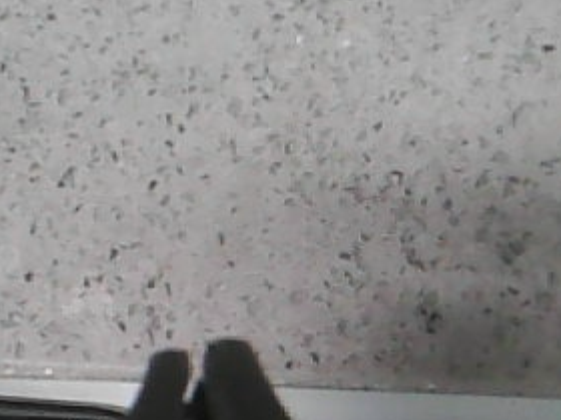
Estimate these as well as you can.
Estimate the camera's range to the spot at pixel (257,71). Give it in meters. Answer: 0.219
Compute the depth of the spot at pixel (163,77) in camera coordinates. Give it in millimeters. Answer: 218
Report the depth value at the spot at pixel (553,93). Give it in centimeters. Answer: 22.1
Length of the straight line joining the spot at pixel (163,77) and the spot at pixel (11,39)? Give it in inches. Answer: 1.4
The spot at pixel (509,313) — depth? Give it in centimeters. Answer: 21.3
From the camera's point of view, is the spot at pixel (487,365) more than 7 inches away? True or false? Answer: True.
